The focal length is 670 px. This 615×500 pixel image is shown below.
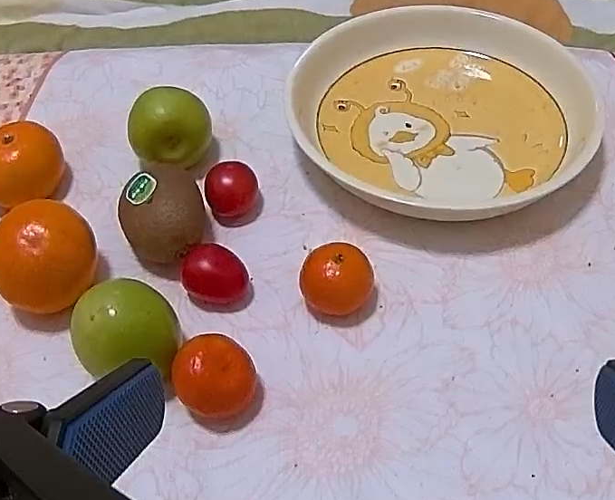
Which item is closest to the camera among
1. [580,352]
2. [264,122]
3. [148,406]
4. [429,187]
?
[148,406]

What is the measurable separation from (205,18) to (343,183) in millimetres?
577

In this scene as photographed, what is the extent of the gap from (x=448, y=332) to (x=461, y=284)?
0.102 feet

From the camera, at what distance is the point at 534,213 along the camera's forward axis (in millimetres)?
382

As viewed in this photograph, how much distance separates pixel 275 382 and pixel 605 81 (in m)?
0.33

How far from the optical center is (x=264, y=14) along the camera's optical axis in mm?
831

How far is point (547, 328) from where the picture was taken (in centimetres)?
33.4

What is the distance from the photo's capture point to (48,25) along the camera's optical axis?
893 millimetres

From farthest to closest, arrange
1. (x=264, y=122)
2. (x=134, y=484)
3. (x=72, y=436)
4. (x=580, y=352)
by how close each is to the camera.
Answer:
(x=264, y=122) > (x=580, y=352) > (x=134, y=484) > (x=72, y=436)

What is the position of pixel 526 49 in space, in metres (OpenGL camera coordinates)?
(0.154, 0.142, -0.446)

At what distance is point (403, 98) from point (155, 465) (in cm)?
28.3

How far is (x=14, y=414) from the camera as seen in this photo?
0.298ft

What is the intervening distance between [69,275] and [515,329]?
0.23 m

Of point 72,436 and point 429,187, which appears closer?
point 72,436

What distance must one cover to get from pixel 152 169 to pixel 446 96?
7.99 inches

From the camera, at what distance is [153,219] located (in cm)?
35.6

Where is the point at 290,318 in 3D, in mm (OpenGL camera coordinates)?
(-9, -35, -351)

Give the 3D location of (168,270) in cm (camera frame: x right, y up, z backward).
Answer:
(-7.8, -1.2, -37.5)

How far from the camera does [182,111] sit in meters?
0.40

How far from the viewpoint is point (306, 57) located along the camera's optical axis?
435 mm

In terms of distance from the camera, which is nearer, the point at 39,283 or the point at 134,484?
the point at 134,484

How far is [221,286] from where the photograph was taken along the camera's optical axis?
1.138ft

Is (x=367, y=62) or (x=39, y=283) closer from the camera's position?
(x=39, y=283)
